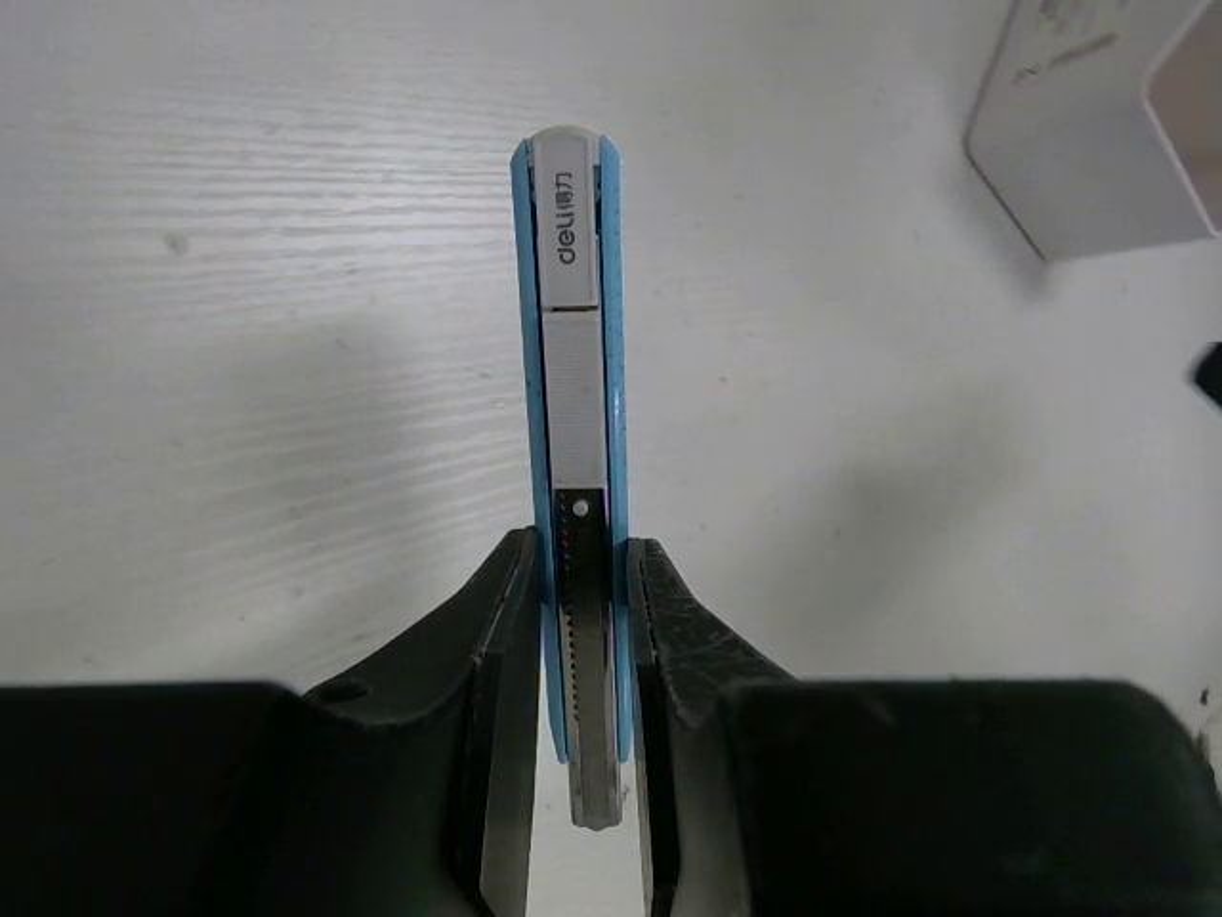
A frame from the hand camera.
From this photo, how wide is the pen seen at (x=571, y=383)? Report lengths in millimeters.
~17 mm

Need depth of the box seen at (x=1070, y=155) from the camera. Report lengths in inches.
~12.0 in

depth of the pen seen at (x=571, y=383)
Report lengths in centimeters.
~13.6 cm

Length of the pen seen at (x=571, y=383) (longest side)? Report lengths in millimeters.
~137 mm

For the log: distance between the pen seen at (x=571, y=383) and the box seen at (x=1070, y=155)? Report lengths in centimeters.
~28.3 cm

